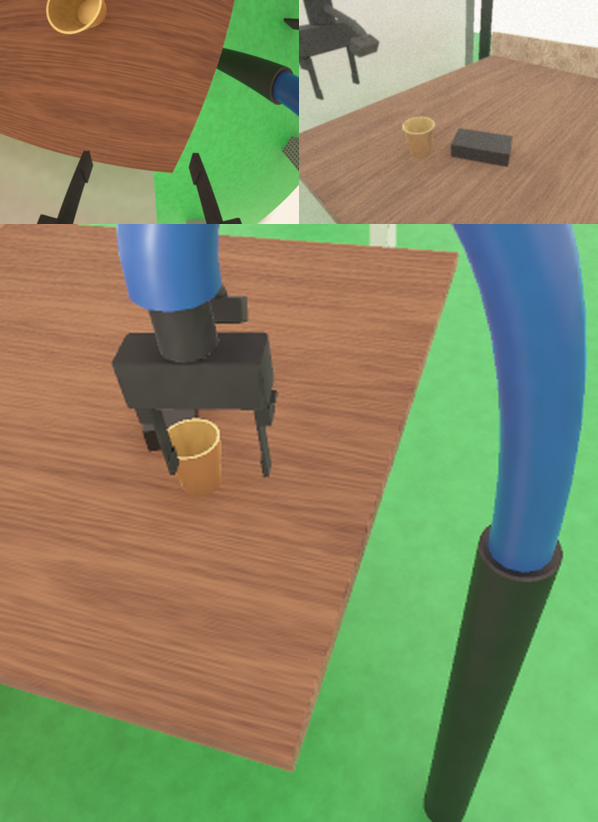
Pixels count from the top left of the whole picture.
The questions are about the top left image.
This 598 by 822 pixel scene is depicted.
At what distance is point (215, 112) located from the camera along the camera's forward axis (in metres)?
1.312

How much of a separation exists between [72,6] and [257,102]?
1605mm

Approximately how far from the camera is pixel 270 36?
0.990 meters

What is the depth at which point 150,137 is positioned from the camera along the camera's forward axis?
32.0 centimetres

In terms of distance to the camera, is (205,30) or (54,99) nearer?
(205,30)

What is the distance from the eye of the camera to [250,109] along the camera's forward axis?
51.64 inches

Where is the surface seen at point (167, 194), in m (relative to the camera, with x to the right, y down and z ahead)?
(0.247, 1.076, 1.851)

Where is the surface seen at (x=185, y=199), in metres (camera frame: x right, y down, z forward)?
(0.511, 1.234, 1.946)

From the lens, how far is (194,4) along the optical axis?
0.679 feet

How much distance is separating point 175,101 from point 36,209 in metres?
0.505

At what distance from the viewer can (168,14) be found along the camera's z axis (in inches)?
8.46

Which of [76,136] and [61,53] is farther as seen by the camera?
[76,136]

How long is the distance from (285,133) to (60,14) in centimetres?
236.6

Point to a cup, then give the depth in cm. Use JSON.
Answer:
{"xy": [75, 14], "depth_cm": 19.5}

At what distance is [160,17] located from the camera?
8.52 inches

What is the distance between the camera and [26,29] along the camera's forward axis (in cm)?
20.2

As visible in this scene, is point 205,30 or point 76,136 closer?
point 205,30

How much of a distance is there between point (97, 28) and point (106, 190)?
489 millimetres
